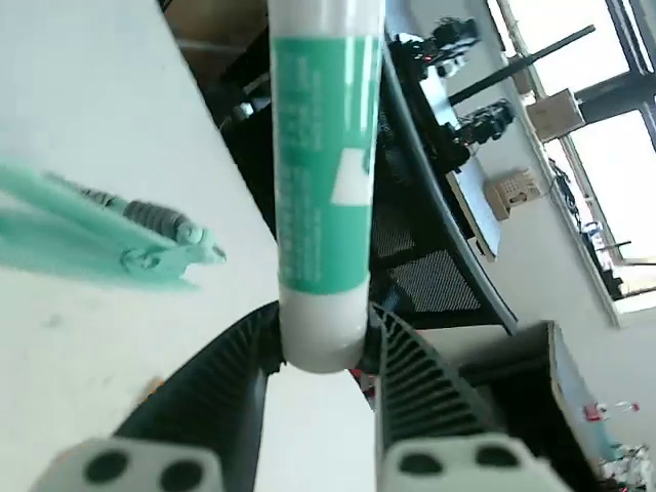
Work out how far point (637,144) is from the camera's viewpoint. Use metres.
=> Point (637,144) sits about 2.128 m away.
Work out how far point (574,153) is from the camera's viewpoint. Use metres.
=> Point (574,153) sits about 2.174 m away.
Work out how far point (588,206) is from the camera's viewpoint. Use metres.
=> Point (588,206) sits about 2.264 m away.
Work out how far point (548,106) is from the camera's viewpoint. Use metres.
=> Point (548,106) sits about 1.835 m away.
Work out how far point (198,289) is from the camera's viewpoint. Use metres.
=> Point (198,289) sits about 0.442 m away.
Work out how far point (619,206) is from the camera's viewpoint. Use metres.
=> Point (619,206) sits about 2.255 m away.
